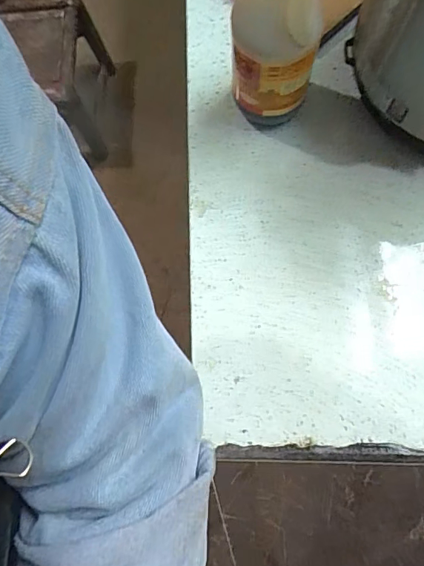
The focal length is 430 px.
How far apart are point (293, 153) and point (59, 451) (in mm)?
407

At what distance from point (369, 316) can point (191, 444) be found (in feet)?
0.938

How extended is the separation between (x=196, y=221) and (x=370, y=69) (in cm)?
24.7

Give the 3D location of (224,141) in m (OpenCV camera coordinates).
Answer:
(0.015, -0.164, 0.493)

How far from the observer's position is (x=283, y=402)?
0.434 m

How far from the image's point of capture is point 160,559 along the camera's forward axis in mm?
203

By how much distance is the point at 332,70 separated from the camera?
495mm

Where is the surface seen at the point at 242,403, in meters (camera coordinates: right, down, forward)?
(0.031, 0.120, 0.436)

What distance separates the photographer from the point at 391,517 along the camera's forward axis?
0.391m

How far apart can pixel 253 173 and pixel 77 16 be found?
1.128 meters

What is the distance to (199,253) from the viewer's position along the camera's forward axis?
0.470m

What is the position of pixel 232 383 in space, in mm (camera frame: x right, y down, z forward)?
(21, 101, 441)

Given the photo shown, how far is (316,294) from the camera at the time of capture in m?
0.454

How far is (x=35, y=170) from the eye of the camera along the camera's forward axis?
0.453ft

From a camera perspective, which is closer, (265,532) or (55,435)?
(55,435)

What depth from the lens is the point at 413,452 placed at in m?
0.413

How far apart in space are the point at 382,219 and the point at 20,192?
1.372 ft

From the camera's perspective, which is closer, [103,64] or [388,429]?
[388,429]

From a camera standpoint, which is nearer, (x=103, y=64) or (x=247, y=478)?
(x=247, y=478)

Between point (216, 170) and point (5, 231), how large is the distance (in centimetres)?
38.0

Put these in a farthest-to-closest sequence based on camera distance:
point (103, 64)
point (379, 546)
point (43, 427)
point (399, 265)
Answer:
point (103, 64) > point (399, 265) > point (379, 546) > point (43, 427)

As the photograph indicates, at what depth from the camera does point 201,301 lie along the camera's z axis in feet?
1.512

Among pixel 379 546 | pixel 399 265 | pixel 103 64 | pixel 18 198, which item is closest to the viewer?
pixel 18 198
